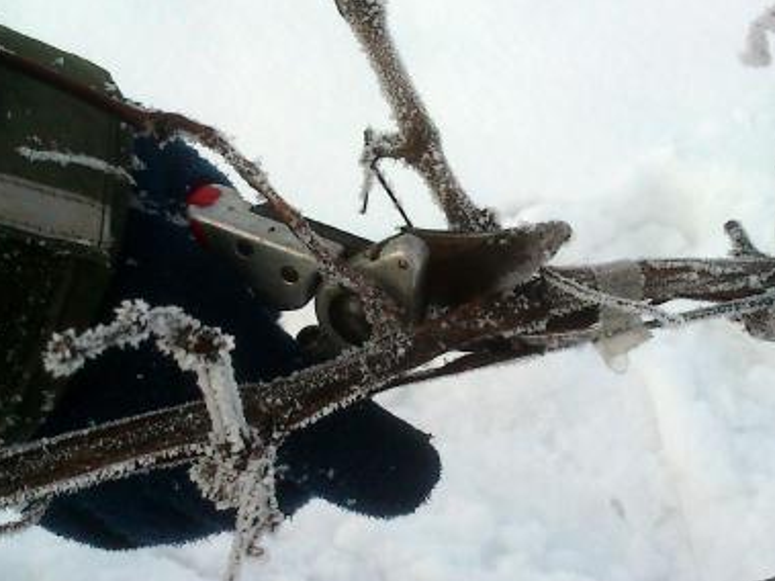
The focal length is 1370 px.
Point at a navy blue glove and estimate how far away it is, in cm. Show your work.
Position in the image: (262, 352)
Opposite edges: (135, 144), (295, 508)
Size in the image = √((295 - 135)² + (508 - 144)²) = 398 px
Actual size ≈ 13.0 cm
Distance = focal length · actual size / size in the image = 1370 · 13.0 / 398 = 44.7 cm
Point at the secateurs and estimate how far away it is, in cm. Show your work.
Position in the image: (381, 262)
Opposite edges: (197, 238), (536, 271)
Size in the image = √((536 - 197)² + (271 - 238)²) = 341 px
Actual size ≈ 10.1 cm
Distance = focal length · actual size / size in the image = 1370 · 10.1 / 341 = 40.6 cm
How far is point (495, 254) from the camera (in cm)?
39.5
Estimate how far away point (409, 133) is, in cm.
44.2
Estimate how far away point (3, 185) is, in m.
0.402
